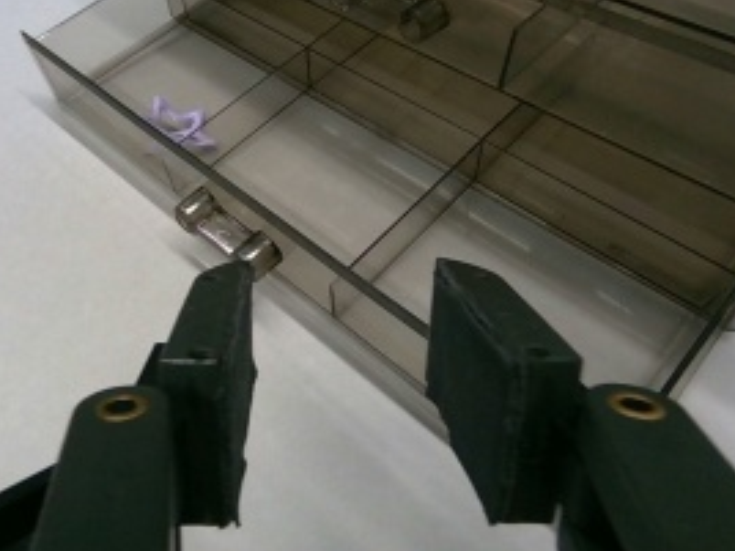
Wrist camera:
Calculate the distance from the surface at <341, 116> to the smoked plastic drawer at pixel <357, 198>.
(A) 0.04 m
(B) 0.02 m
A
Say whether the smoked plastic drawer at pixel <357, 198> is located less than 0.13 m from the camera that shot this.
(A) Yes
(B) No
B
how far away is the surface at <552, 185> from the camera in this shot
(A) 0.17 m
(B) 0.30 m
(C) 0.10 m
A
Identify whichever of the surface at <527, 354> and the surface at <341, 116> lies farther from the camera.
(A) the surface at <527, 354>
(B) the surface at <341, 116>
B
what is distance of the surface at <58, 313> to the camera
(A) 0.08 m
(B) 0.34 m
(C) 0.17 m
C
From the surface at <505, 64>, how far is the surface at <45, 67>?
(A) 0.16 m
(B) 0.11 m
A
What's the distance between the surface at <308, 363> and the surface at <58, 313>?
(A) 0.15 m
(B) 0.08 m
B
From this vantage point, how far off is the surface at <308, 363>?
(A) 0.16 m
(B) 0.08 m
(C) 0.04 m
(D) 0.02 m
A
